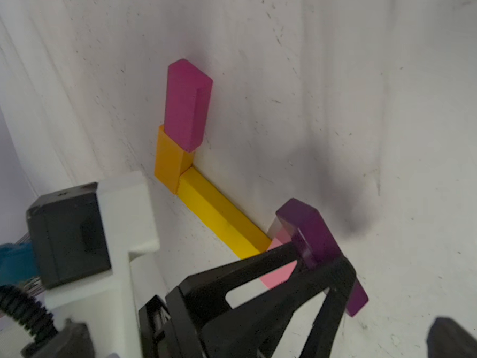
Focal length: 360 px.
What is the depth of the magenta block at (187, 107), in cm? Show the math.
Real size ≈ 6.3 cm
Opposite edges: (185, 150), (190, 62)
Apparent size = sqrt((190 - 185)^2 + (150 - 62)^2) = 88 px
Distance from the camera = focal length * real size / apparent size = 360 * 6.3 / 88 = 25.8 cm
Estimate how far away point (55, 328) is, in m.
0.145
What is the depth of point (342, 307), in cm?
17.9
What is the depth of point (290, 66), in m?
0.199
